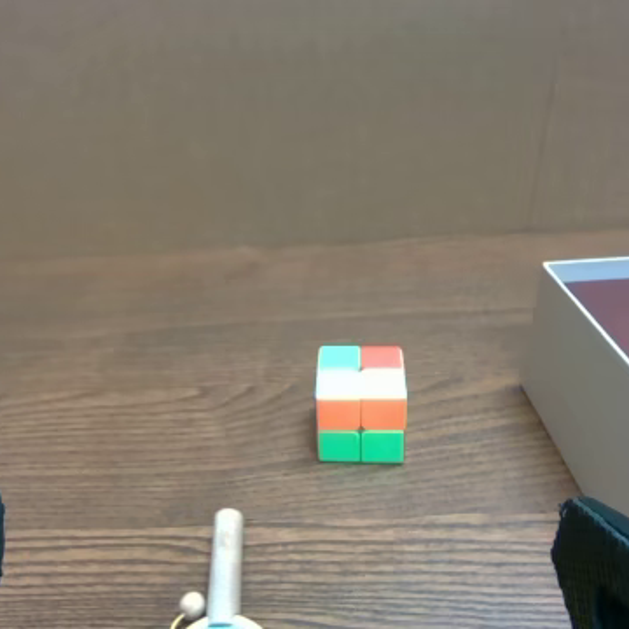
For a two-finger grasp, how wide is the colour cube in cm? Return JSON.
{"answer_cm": 4.8}
